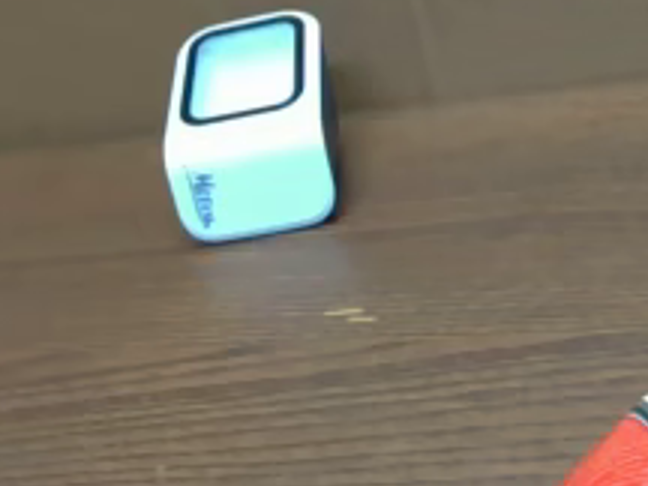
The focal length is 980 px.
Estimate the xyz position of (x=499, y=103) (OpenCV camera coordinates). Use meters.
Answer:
(0.113, -0.090, 0.614)

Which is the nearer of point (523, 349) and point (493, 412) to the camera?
point (493, 412)

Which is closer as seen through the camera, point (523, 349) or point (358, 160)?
point (523, 349)

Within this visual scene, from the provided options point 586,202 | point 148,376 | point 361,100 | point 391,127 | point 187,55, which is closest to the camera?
point 148,376

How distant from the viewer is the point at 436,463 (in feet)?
1.193

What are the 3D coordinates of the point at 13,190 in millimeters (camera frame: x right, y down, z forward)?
(-217, -38, 693)

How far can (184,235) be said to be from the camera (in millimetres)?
568

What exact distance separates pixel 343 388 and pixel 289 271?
0.105 metres

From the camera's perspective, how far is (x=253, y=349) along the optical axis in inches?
17.94

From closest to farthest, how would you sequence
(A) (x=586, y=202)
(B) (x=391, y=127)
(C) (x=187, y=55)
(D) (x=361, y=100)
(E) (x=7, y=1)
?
(A) (x=586, y=202)
(C) (x=187, y=55)
(B) (x=391, y=127)
(D) (x=361, y=100)
(E) (x=7, y=1)

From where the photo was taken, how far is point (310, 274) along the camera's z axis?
0.497 metres

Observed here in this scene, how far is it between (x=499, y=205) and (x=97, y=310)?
21.8 centimetres

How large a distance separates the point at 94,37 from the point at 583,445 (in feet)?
1.632

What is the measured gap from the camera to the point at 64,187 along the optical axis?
0.675 m

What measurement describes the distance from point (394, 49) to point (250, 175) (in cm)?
17.4

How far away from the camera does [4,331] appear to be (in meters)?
0.528

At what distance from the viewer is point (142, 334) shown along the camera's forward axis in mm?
490

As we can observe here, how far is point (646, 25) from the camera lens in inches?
22.92

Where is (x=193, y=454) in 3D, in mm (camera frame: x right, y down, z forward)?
(-52, 84, 403)

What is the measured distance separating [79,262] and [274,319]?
0.525 feet

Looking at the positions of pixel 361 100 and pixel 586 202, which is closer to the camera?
pixel 586 202

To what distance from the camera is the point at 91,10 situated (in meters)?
0.698

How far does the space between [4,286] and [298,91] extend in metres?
0.205
